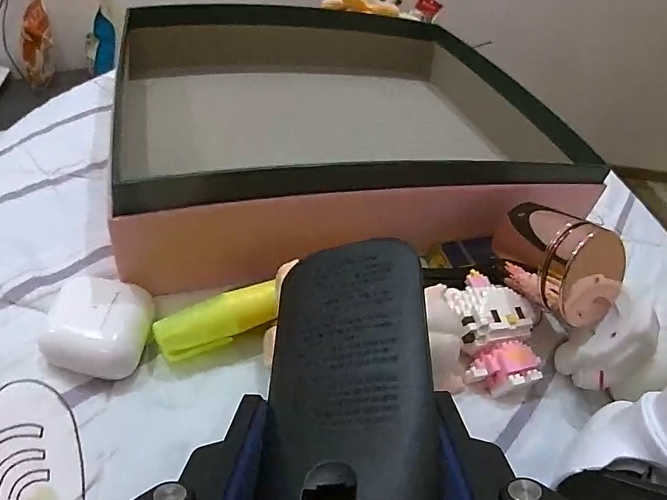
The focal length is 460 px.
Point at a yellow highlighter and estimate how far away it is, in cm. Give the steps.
Position in the image: (210, 324)
Opposite edges: (209, 298), (228, 343)
Size in the image = sqrt((228 - 209)^2 + (343 - 298)^2) = 49 px
Actual size ≈ 1.8 cm
Depth = focal length * actual size / size in the image = 460 * 1.8 / 49 = 16.9 cm
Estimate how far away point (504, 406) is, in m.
0.187
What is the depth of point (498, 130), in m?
0.336
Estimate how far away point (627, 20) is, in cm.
135.0
